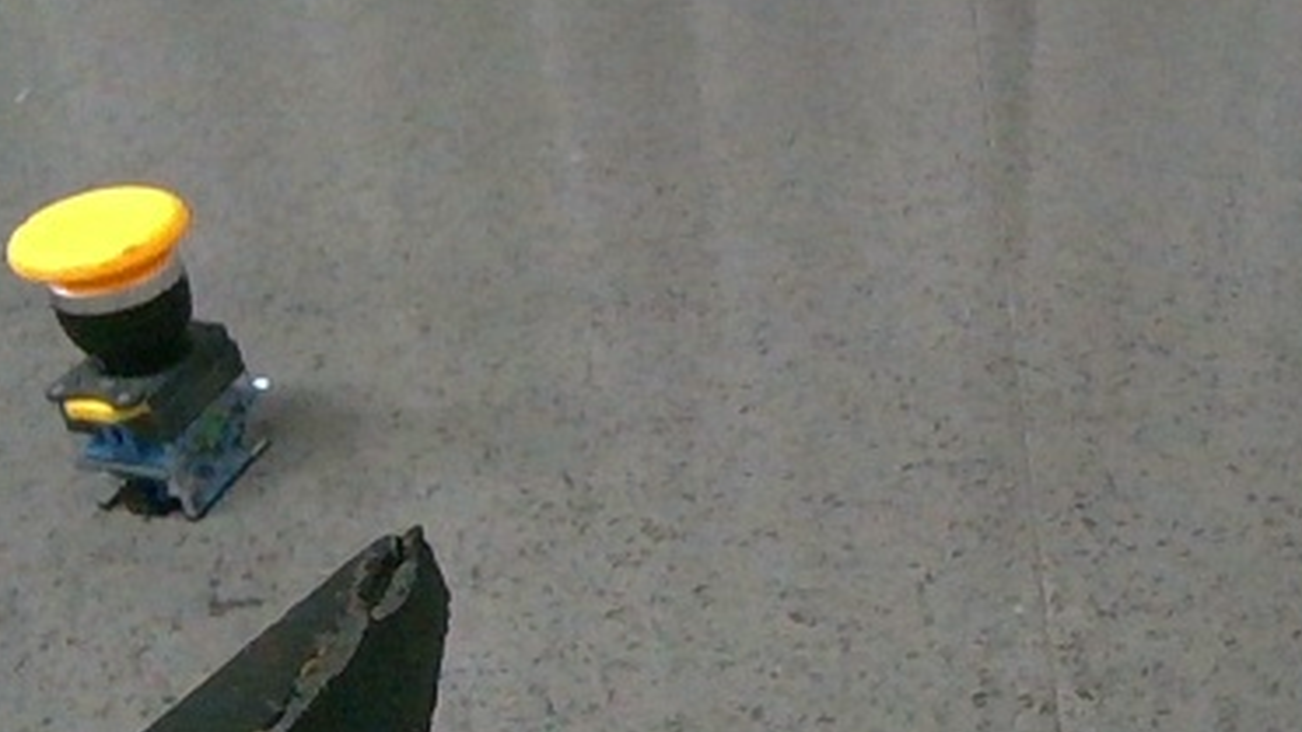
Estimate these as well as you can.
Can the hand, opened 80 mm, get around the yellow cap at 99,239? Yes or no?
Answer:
Yes.
